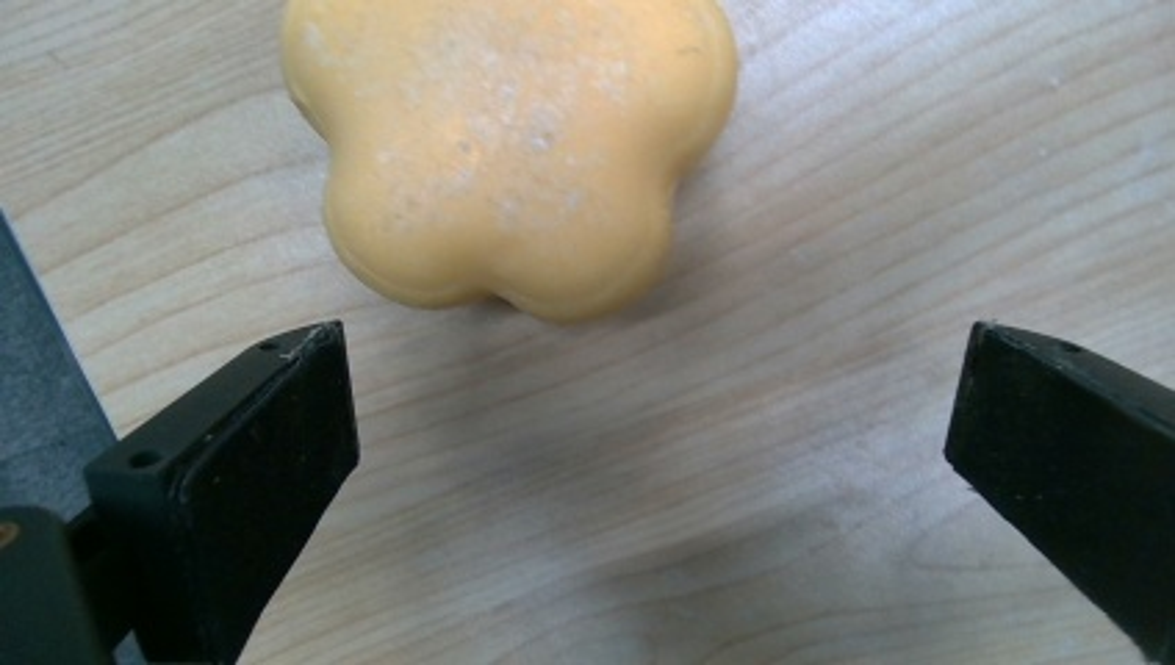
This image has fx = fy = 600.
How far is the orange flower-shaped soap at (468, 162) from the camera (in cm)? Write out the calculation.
Real size: about 5.1 cm
Opposite edges: (331, 162), (699, 162)
Size in pixels = 699 - 331 = 368 px
Distance from the camera = focal length * real size / size in pixels = 600 * 5.1 / 368 = 8.3 cm
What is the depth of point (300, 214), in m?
0.117
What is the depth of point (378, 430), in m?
0.123
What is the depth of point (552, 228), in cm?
7.9
